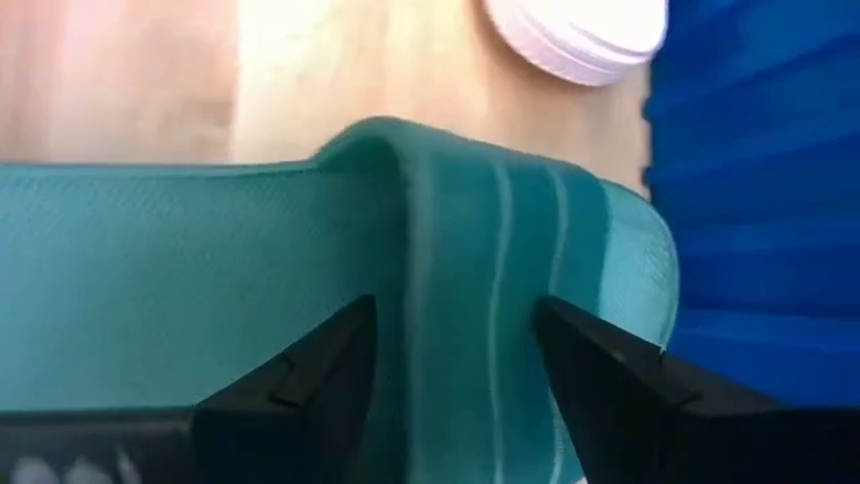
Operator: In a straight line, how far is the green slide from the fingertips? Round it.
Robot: It's 3 inches.
